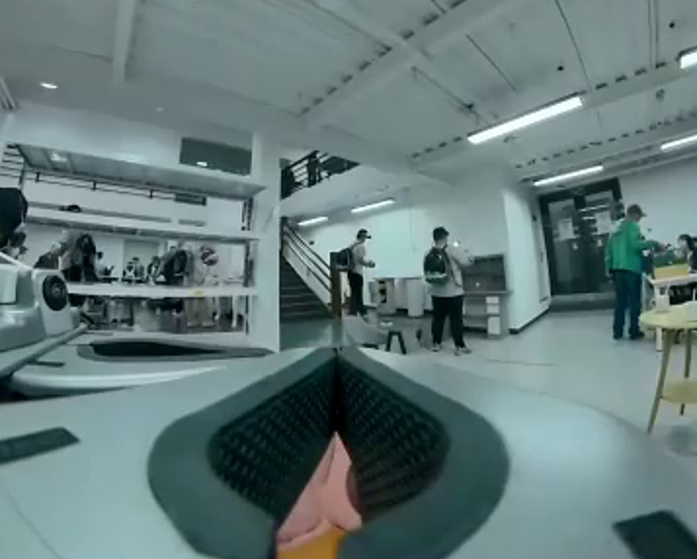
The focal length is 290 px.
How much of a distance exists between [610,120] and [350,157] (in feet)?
11.986

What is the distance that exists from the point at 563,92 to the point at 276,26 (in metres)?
3.062

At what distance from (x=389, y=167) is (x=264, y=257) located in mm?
2376

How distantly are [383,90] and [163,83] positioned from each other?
7.130ft

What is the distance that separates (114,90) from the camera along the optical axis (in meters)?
1.830

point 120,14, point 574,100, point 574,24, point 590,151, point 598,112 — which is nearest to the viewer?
point 120,14

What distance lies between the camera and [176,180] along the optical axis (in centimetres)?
202.1

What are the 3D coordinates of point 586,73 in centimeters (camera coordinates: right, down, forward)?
(245.5, -189.8, 199.4)

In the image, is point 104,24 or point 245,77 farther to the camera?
point 245,77

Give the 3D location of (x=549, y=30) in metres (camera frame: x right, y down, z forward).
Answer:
(1.682, -1.889, 1.546)

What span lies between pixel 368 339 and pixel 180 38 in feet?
9.334

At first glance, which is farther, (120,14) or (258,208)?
(258,208)

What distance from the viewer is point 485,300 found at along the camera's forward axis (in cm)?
439.7

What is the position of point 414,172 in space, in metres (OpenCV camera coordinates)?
(1.040, -1.606, 4.249)

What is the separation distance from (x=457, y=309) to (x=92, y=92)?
4650 mm

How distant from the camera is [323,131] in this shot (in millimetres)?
3189

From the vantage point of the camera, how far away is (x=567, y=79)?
2143 millimetres

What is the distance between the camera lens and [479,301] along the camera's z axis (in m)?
4.465

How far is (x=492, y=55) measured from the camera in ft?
6.353

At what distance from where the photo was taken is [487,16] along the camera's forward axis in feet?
4.375

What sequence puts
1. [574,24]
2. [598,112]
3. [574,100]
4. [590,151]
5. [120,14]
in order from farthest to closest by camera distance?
[590,151]
[598,112]
[574,100]
[574,24]
[120,14]

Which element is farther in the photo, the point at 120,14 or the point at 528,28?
the point at 528,28

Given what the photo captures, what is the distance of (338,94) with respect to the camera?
8.060 feet
